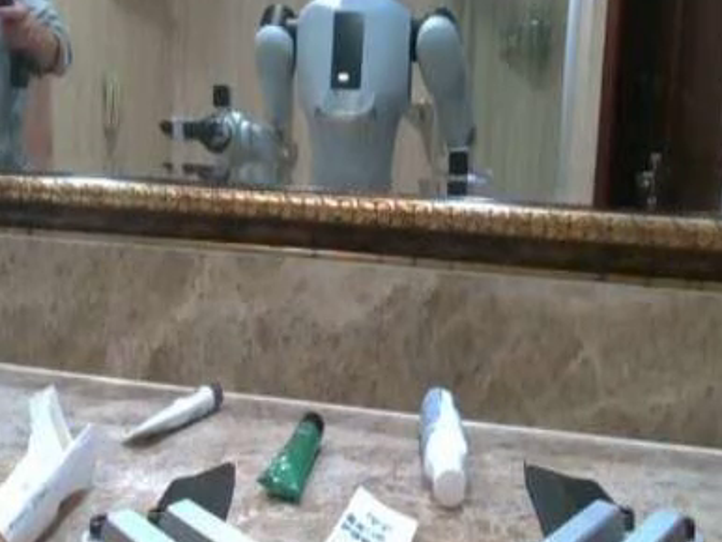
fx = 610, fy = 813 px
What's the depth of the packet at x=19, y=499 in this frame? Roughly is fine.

Roughly 40 cm from the viewpoint.

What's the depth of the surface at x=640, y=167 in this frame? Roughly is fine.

Roughly 148 cm from the viewpoint.

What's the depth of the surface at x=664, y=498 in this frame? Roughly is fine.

Roughly 53 cm from the viewpoint.

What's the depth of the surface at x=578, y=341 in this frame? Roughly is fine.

Roughly 63 cm from the viewpoint.

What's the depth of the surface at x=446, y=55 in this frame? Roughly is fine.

Roughly 135 cm from the viewpoint.

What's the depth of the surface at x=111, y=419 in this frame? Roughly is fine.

Roughly 61 cm from the viewpoint.

